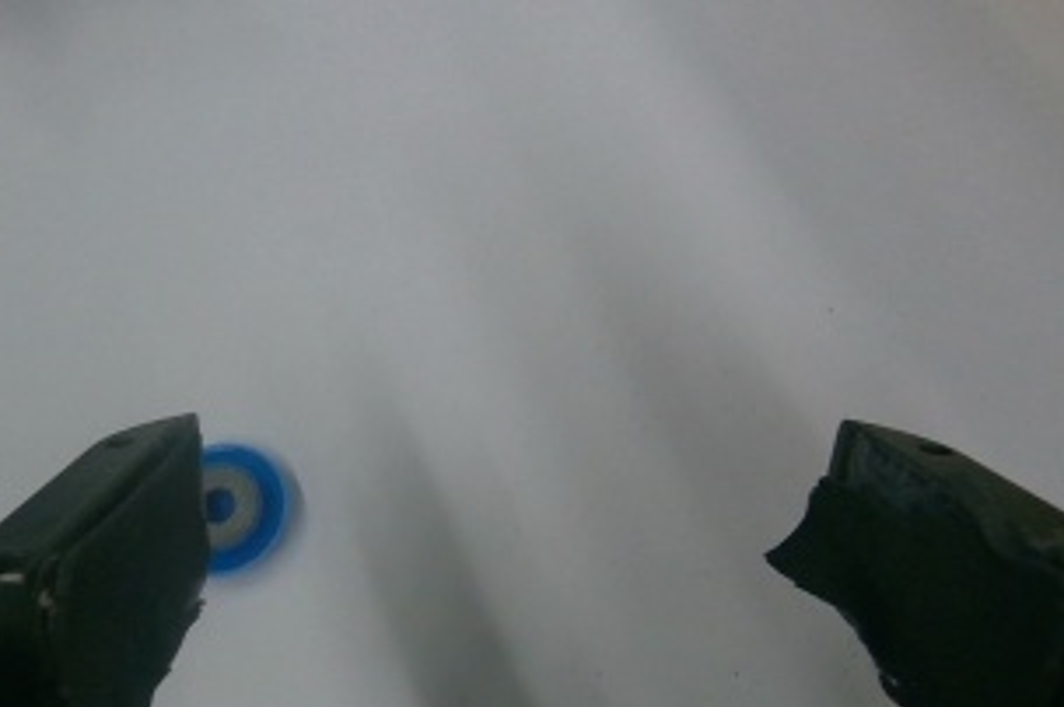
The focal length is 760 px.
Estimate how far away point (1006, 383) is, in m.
0.17
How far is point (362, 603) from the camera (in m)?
0.16
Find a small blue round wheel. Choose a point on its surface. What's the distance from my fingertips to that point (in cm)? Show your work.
Where the fingertips would meet: at (493, 463), depth ~ 11.2 cm
Small blue round wheel: at (246, 481), depth ~ 16.6 cm
Ahead = object depth - fingertip depth = 16.6 - 11.2 = 5.4 cm
Right of the fingertips ~ -4.9 cm
Down from the fingertips ~ 0.7 cm
Straight-line distance = sqrt(ahead**2 + right**2 + down**2) = sqrt(5.4**2 + (-4.9)**2 + 0.7**2) = 7.3 cm
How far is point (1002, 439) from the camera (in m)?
0.17
